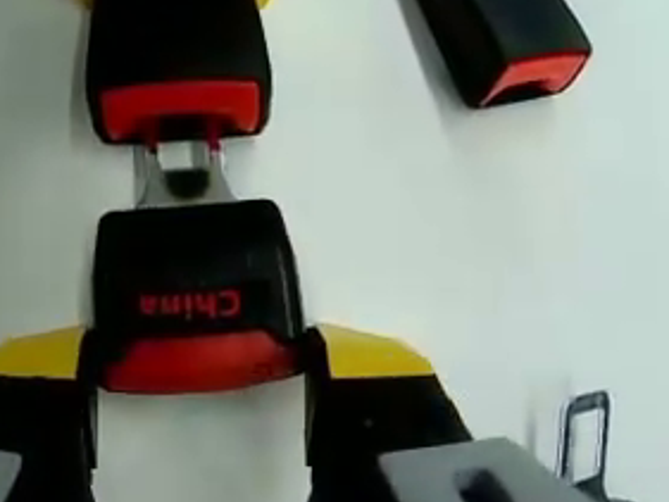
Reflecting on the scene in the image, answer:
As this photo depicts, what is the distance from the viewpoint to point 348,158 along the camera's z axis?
0.527ft

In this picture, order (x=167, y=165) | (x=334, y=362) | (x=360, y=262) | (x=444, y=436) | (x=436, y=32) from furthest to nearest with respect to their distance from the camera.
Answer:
(x=436, y=32) → (x=360, y=262) → (x=167, y=165) → (x=334, y=362) → (x=444, y=436)

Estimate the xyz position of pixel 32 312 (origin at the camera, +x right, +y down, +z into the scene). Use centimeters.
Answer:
(-8.2, 2.1, 12.3)

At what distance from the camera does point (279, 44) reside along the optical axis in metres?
0.165

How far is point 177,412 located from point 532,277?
0.120m

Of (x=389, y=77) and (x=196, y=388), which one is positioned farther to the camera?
(x=389, y=77)

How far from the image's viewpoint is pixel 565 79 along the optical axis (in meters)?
0.173

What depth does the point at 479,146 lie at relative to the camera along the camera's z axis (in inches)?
6.91

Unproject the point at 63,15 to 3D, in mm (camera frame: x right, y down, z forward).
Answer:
(-95, -83, 146)

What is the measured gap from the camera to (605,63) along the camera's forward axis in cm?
21.0

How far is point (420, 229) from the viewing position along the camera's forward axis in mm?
161

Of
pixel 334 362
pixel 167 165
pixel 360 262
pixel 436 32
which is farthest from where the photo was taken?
pixel 436 32

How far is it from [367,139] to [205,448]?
0.107m

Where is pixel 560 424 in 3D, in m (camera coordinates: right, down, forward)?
(0.082, 0.064, 0.158)

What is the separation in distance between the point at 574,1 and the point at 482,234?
14.6cm

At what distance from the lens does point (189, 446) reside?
0.128m

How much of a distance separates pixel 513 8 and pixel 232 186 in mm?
116

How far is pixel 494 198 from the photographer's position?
0.562 feet

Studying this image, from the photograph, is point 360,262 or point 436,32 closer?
point 360,262

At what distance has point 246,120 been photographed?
0.139 m

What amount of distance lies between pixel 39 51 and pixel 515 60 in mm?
163

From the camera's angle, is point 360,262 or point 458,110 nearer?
point 360,262

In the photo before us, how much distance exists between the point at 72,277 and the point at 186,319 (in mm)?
43
